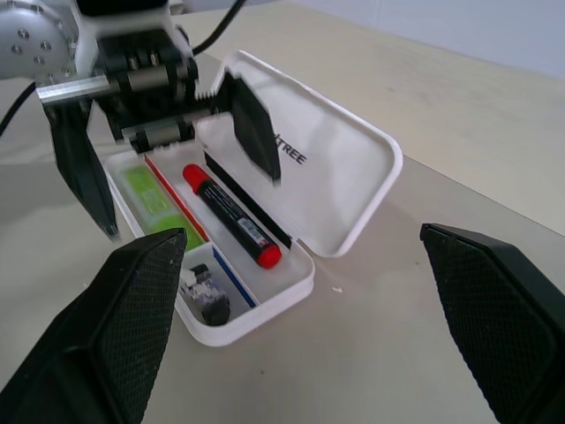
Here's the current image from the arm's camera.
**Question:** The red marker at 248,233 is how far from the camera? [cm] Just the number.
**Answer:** 24.4

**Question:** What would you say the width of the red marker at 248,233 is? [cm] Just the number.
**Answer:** 1.7

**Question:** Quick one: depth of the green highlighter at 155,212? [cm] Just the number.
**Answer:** 26.3

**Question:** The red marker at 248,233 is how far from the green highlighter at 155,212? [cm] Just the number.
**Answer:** 7.6

